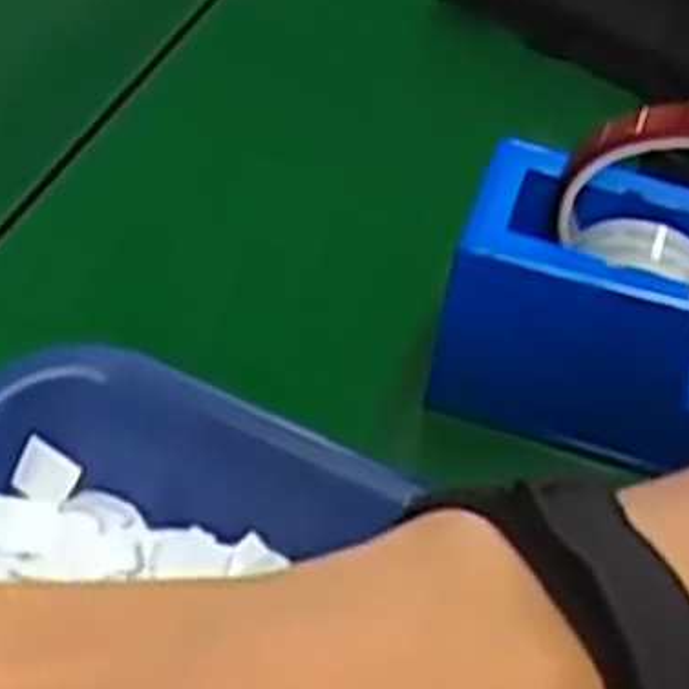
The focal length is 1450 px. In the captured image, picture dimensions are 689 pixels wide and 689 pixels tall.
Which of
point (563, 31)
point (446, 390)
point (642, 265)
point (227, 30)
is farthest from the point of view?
point (227, 30)

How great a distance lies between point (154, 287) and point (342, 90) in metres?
0.136

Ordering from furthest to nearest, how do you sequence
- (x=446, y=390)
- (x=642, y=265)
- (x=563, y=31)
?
(x=563, y=31) → (x=446, y=390) → (x=642, y=265)

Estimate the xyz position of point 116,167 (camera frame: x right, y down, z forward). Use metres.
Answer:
(-0.108, -0.084, 0.682)

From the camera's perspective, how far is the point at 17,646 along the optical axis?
199mm

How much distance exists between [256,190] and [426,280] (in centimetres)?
9.1

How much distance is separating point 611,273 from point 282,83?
0.947 ft

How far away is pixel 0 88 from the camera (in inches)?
23.19

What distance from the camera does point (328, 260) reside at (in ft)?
2.286

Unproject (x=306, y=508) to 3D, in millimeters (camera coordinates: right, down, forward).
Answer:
(-11, 46, 417)

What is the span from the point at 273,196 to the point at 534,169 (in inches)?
10.81

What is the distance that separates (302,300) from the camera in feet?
2.309

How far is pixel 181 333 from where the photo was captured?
27.82 inches

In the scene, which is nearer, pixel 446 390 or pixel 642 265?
pixel 642 265

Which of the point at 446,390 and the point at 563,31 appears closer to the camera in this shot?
the point at 446,390

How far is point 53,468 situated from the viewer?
0.428 meters

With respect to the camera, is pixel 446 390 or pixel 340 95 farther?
pixel 340 95

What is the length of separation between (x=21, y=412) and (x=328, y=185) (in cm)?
28.9

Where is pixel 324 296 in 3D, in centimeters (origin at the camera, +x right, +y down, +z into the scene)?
(-1.0, -2.3, 70.3)

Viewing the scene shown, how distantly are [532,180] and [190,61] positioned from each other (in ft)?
0.904

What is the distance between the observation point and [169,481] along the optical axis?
0.428 meters

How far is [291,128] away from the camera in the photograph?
2.187 ft

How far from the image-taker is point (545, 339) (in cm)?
42.3
